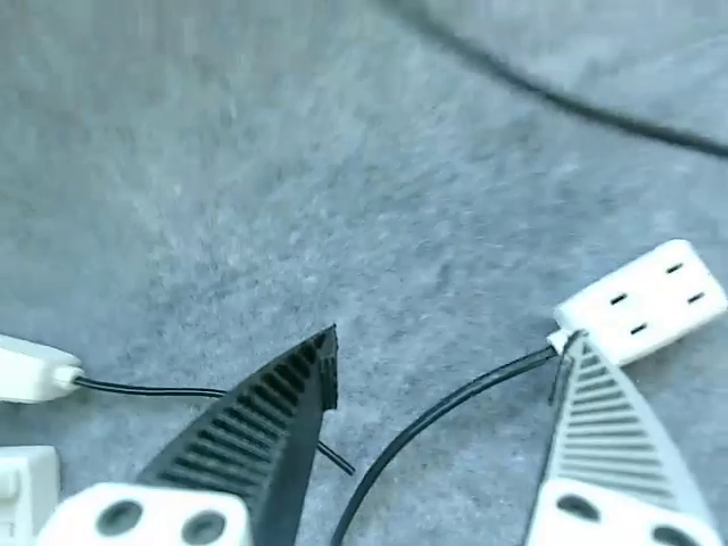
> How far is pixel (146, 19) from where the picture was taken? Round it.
~23 centimeters
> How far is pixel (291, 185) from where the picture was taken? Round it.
~22 centimeters
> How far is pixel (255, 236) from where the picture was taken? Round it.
~22 centimeters
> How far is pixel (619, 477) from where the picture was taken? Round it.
~8 centimeters
